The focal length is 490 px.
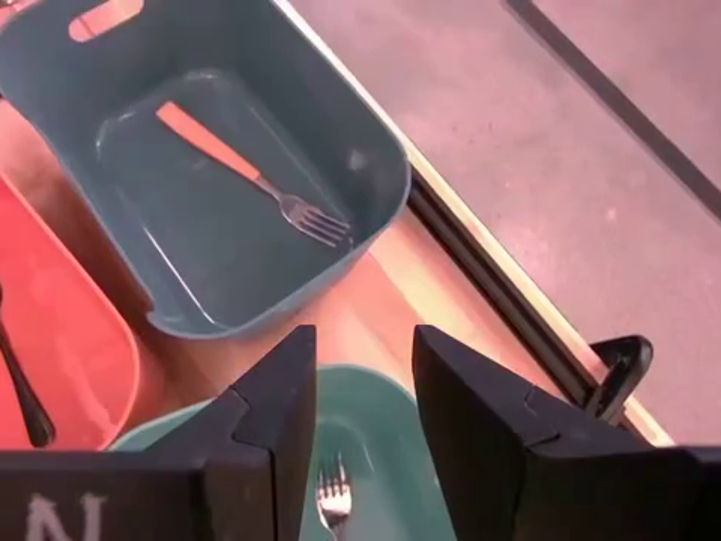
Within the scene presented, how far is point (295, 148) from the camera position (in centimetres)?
42.6

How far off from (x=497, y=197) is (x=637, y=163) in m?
0.447

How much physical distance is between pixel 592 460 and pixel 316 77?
0.342m

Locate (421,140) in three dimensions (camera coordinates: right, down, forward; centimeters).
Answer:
(17.0, -37.0, 140.9)

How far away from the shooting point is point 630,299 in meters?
1.316

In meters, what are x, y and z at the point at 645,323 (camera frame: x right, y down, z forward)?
(0.727, 0.137, 1.298)

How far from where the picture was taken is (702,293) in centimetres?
134.7

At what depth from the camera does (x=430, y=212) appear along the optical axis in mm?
412

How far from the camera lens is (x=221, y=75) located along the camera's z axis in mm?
443

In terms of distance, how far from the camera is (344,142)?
0.366 metres

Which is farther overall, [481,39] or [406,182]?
[481,39]

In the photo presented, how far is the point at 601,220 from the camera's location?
1.387 metres

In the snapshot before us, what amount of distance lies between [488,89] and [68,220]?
4.475ft

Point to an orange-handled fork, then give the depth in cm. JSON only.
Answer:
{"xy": [244, 166], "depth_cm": 41.7}

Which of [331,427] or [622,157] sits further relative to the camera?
[622,157]

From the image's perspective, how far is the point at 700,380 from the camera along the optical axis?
1266 millimetres

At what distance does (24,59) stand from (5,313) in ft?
0.627

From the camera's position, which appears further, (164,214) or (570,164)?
(570,164)
